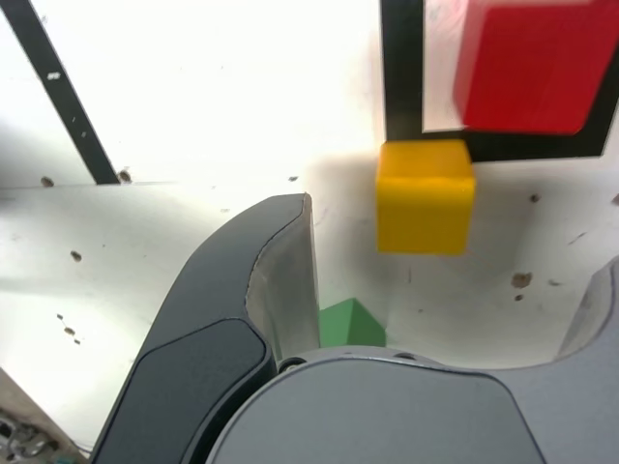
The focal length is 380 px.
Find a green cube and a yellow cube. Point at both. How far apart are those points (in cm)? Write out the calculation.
Green cube: pixel (350, 324), depth ≈ 24.2 cm
Yellow cube: pixel (426, 192), depth ≈ 15.4 cm
Difference in the image plane ≈ 7.8 cm
Depth difference = 24.2 − 15.4 = 8.8 cm
Total distance = √(difference in the image plane² + depth difference²) = √(7.8² + 8.8²) = 11.8 cm
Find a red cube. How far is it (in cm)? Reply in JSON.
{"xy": [526, 68], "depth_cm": 12.4}
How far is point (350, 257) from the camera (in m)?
0.24
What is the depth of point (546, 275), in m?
0.22
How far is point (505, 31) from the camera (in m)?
0.12
